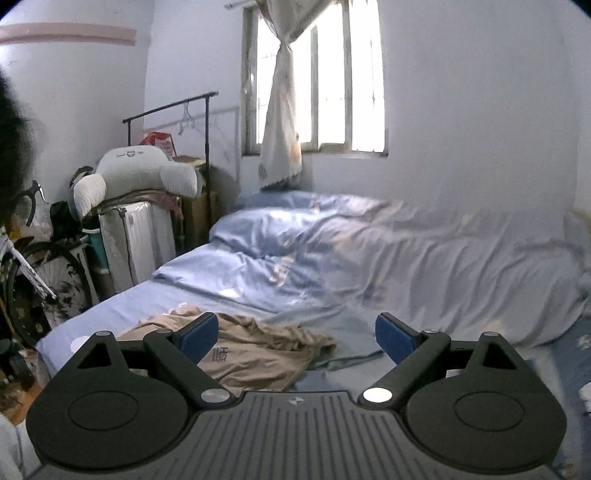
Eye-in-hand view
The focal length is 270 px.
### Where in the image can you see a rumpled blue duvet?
(332, 251)

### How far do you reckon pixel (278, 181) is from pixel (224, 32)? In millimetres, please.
1246 mm

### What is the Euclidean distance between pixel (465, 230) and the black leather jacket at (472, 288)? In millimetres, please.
not in view

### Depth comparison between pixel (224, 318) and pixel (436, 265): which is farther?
pixel (436, 265)

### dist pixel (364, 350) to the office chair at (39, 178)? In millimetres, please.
not found

